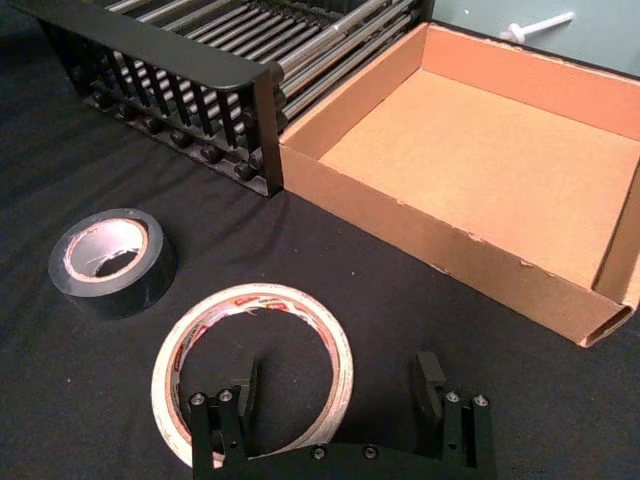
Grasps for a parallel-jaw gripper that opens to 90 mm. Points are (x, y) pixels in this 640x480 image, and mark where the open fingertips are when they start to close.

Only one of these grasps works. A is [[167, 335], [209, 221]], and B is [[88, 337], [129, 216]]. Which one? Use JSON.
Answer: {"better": "B", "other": "slips"}

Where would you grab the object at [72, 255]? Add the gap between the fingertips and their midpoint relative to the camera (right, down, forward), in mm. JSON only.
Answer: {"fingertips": [[50, 313], [183, 231]], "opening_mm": 81, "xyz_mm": [-114, 13, 223]}

